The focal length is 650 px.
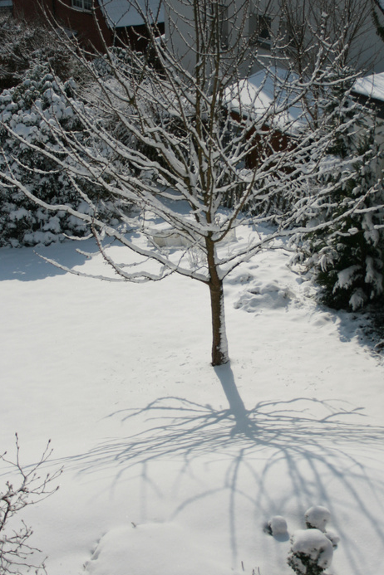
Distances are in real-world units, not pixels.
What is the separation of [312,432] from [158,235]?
3578mm

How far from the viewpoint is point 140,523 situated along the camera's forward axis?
4.02 meters

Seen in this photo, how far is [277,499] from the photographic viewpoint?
4.08 metres

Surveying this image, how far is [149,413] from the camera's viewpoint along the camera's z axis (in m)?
6.90

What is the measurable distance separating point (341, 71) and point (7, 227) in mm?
7175

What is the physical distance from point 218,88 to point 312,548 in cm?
463

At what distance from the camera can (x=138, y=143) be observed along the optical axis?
48.0 ft

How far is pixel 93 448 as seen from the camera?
6.09m

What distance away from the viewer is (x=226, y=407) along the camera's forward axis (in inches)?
269

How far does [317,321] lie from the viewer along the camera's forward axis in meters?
8.60

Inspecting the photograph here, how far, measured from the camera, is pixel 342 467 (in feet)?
14.5

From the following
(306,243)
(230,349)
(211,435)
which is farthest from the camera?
(306,243)

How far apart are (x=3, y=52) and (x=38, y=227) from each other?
346 inches

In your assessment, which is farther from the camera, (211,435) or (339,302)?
(339,302)

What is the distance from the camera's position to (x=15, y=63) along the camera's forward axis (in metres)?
19.5

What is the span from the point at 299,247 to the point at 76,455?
528cm

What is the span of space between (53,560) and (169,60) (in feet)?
16.2

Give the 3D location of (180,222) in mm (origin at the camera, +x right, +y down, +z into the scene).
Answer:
(-113, -672, 6719)

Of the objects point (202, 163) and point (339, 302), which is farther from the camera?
point (339, 302)

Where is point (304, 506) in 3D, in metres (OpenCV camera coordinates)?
(0.69, 1.33, 3.98)

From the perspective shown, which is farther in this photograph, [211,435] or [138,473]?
[211,435]

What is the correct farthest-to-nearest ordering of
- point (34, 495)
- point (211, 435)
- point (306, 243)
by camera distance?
point (306, 243)
point (211, 435)
point (34, 495)

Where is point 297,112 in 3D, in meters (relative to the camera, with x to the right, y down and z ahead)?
(2.11, -3.50, 12.72)
